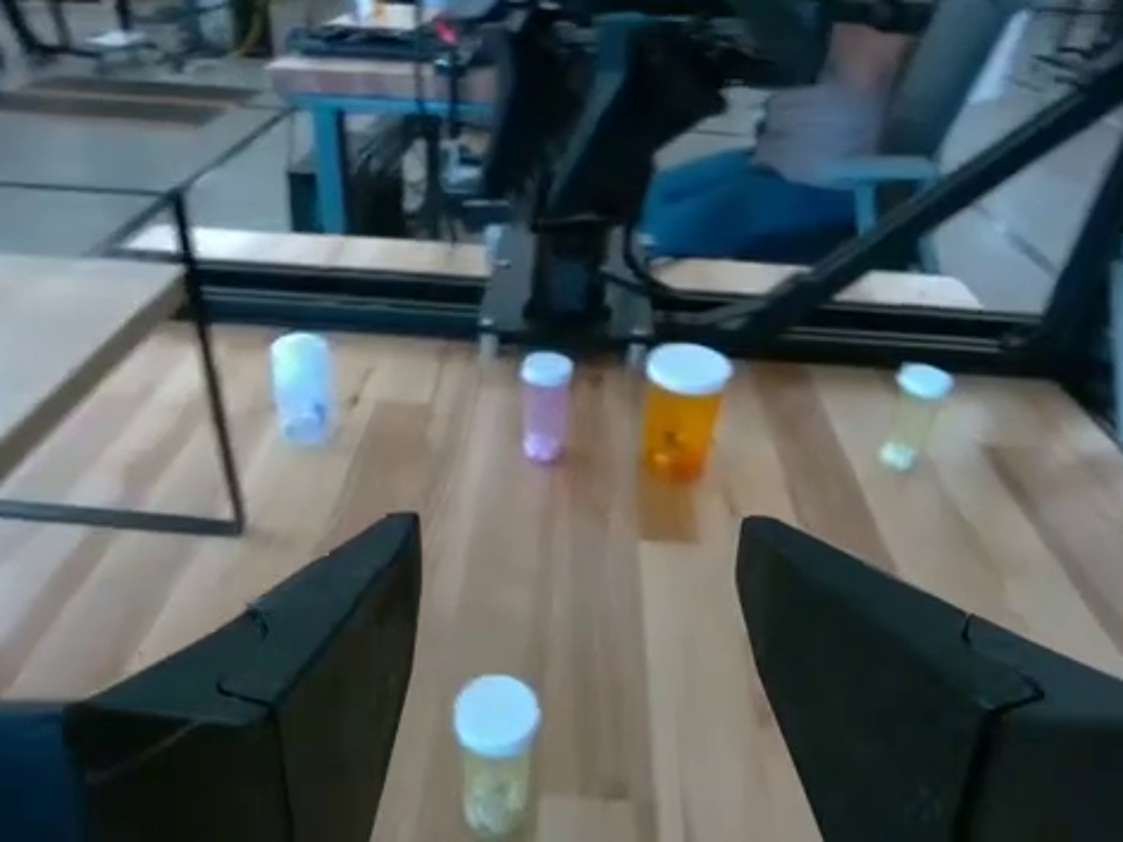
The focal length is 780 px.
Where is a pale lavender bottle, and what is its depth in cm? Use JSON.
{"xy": [549, 366], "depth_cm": 43.5}
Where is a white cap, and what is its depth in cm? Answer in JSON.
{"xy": [497, 721], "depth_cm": 24.6}
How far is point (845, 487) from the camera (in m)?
0.450
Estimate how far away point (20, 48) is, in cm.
484.0
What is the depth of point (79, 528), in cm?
39.8
